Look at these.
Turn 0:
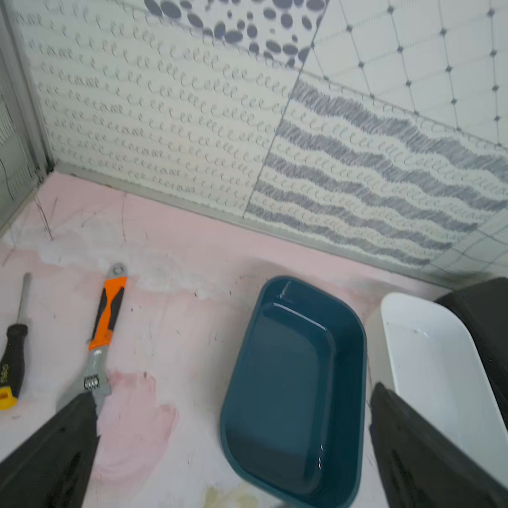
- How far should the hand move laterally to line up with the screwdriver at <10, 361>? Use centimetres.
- left: 25.2 centimetres
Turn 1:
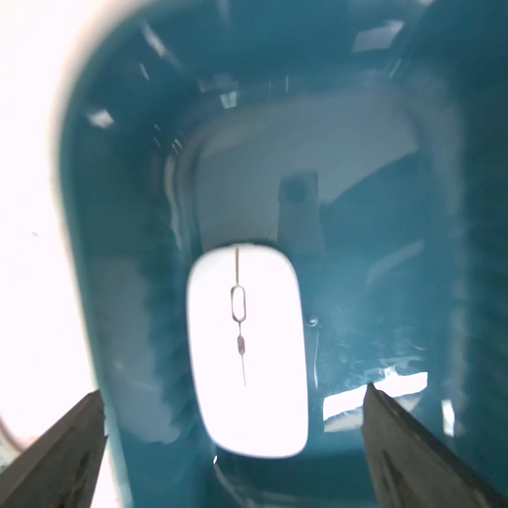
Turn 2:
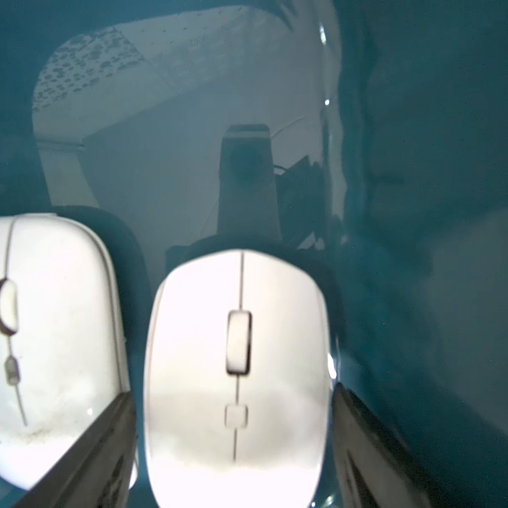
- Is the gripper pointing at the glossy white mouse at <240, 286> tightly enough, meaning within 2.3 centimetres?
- nope
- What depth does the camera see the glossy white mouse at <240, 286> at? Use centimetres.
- 8.4 centimetres
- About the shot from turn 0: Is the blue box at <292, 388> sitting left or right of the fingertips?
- right
